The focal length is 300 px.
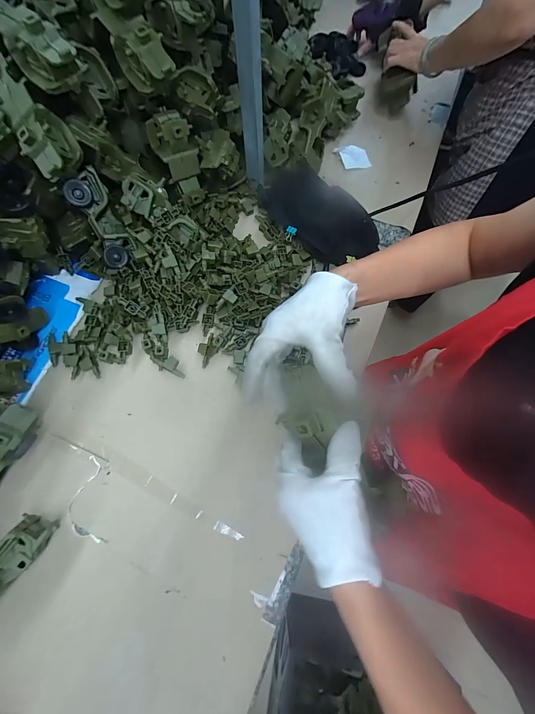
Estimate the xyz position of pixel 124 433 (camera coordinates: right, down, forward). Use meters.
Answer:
(-0.260, 0.140, 0.542)

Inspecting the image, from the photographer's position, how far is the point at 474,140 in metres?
0.681

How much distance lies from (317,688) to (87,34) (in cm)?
156.6

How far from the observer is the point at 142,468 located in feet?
1.722

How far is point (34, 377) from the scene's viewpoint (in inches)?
22.31

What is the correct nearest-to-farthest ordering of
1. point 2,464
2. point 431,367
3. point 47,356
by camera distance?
1. point 431,367
2. point 2,464
3. point 47,356

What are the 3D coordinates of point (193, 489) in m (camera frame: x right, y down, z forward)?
(-0.129, 0.229, 0.517)

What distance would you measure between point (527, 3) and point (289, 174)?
1.310ft

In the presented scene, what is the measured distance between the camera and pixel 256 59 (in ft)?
1.588

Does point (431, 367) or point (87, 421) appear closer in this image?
point (431, 367)

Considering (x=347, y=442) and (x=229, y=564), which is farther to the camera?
(x=229, y=564)

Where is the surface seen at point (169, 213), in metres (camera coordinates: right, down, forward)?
(-0.188, -0.275, 0.572)

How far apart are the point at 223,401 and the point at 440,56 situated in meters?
0.810

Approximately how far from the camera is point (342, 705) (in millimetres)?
798

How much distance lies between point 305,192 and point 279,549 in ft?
2.051

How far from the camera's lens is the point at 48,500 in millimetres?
498

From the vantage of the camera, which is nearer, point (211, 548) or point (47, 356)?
point (211, 548)

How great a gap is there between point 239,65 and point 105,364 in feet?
1.810

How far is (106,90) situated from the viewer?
50.5 cm

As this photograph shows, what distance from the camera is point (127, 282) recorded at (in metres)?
0.593

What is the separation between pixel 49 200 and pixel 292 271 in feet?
1.542

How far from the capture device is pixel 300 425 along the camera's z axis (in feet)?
0.917

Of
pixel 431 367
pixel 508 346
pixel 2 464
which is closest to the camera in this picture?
pixel 508 346
